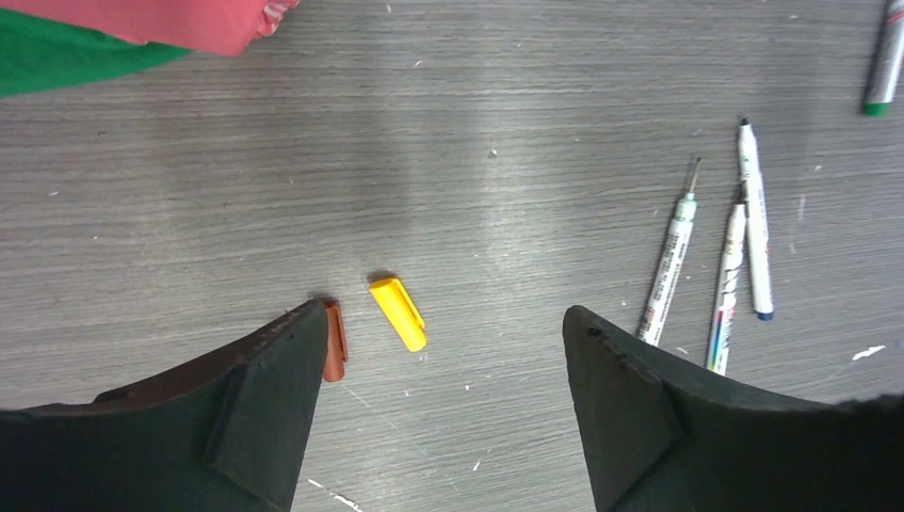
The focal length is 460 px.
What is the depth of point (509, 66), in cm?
21.3
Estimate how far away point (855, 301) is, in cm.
31.9
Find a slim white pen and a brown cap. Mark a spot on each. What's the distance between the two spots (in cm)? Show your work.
Slim white pen: at (732, 253), depth: about 27.1 cm
Brown cap: at (340, 357), depth: about 22.9 cm
Difference in the image plane: about 22.8 cm
Depth difference = 27.1 - 22.9 = 4.2 cm
Distance = sqrt(difference in the image plane^2 + depth difference^2) = sqrt(22.8^2 + 4.2^2) = 23.2 cm
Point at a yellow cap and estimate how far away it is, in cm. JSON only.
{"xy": [387, 290], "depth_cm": 22.1}
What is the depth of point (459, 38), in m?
0.205
